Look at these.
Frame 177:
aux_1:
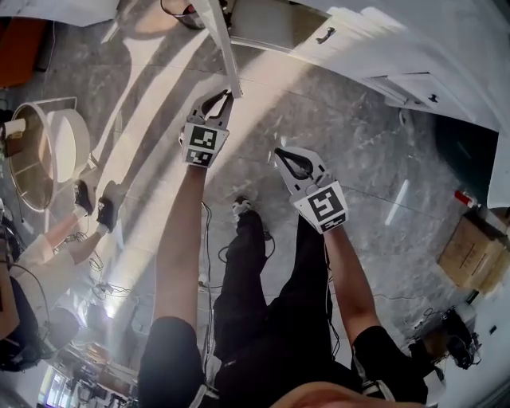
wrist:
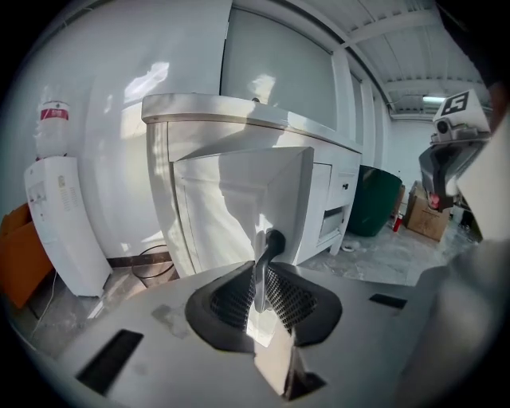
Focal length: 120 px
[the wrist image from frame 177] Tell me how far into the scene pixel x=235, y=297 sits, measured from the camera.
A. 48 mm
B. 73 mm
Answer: B.
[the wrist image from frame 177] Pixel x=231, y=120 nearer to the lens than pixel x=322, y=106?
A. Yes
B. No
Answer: A.
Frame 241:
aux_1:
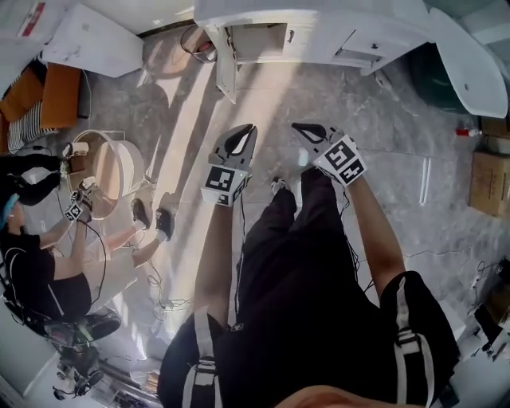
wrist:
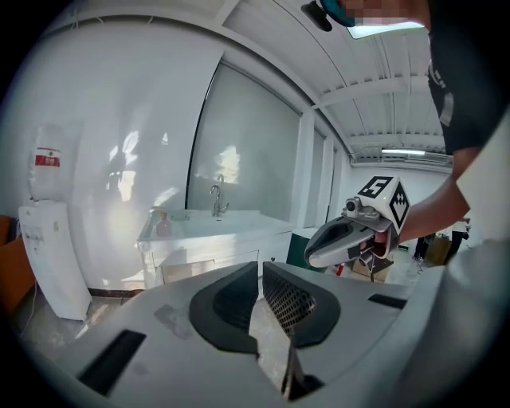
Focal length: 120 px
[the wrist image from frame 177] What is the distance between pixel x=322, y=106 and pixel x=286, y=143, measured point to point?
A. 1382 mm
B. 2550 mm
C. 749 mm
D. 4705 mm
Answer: A.
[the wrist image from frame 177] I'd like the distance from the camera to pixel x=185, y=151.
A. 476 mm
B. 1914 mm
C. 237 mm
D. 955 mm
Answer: C.
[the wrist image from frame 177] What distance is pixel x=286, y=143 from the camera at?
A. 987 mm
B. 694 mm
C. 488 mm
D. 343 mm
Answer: D.
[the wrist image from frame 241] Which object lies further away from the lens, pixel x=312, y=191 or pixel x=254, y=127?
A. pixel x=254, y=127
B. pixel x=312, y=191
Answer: B.
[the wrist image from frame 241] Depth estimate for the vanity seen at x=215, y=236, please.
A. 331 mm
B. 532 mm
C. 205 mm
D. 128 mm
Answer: B.
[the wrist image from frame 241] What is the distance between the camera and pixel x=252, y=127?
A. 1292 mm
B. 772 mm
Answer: A.
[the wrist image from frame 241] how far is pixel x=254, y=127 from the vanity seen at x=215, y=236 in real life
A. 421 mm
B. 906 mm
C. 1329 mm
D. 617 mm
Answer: C.
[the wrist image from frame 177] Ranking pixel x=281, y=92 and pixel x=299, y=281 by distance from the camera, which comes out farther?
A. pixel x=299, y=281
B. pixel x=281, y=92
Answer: B.
